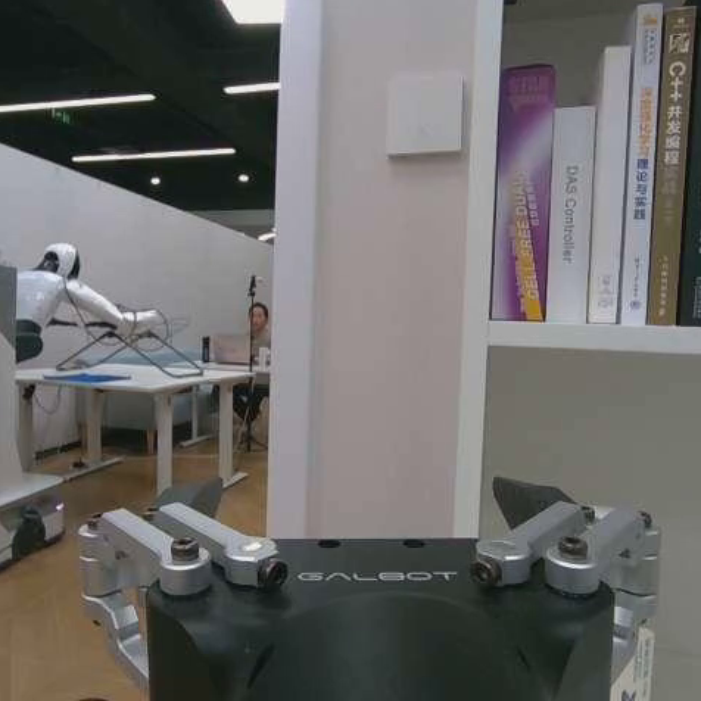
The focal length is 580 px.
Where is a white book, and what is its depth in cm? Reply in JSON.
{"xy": [573, 122], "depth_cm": 45.1}
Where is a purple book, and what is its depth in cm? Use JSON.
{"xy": [527, 89], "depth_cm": 45.9}
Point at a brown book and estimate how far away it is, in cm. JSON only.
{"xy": [678, 19], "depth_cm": 42.2}
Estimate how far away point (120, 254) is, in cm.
467.0
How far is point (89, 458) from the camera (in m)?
3.859
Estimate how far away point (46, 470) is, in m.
3.745
